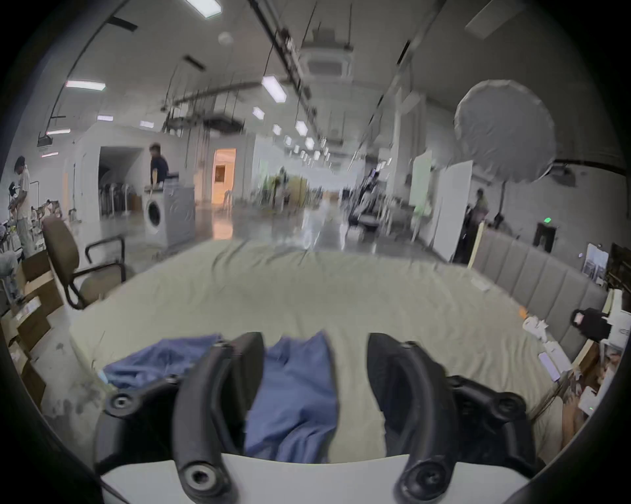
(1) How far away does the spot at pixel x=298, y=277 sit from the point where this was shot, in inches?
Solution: 31.3
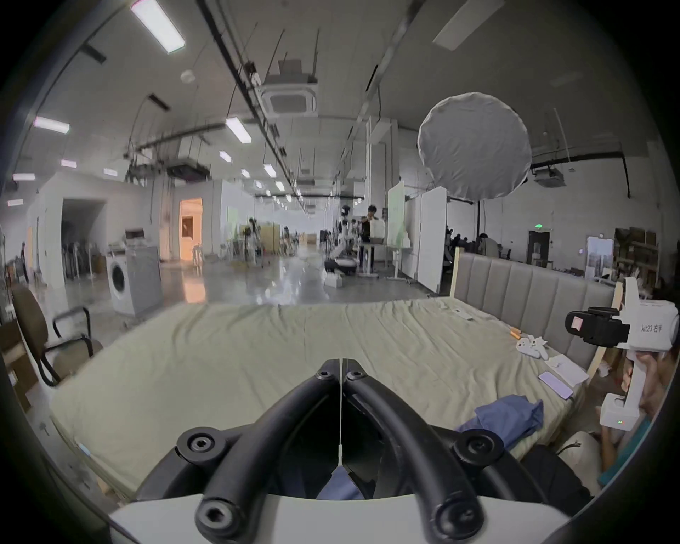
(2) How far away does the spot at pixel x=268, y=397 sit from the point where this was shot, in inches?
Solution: 17.9
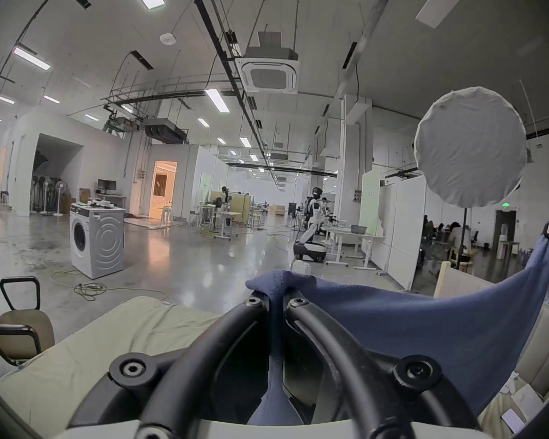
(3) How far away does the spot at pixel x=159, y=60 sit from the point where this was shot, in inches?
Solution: 159.1
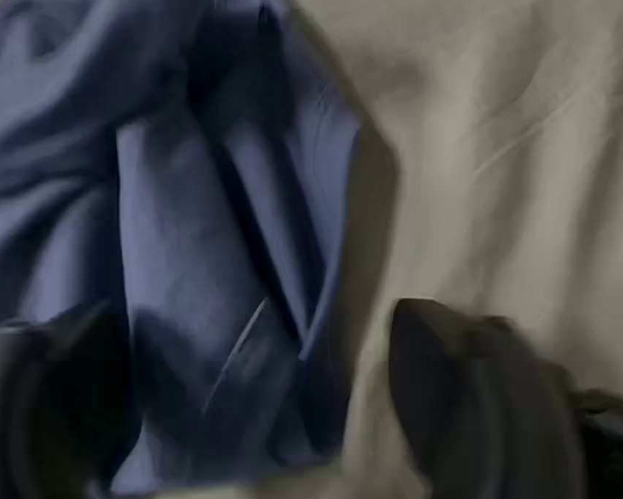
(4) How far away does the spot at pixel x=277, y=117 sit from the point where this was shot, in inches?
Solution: 6.1
